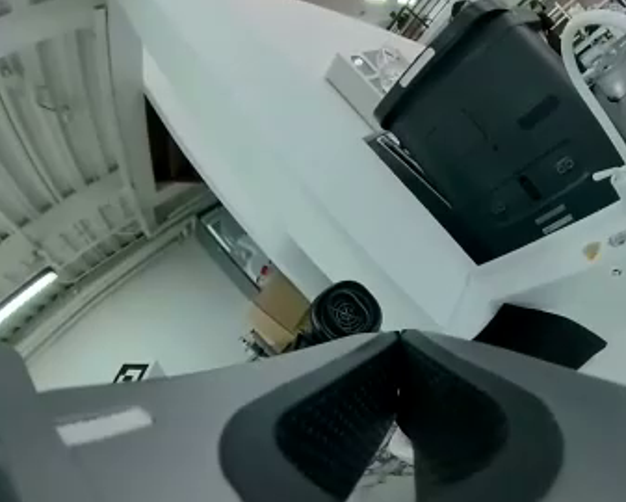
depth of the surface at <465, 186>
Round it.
approximately 0.76 m
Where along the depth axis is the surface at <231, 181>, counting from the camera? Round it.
approximately 1.65 m
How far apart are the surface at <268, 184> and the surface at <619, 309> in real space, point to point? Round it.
approximately 0.81 m
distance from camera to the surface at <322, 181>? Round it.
approximately 0.62 m
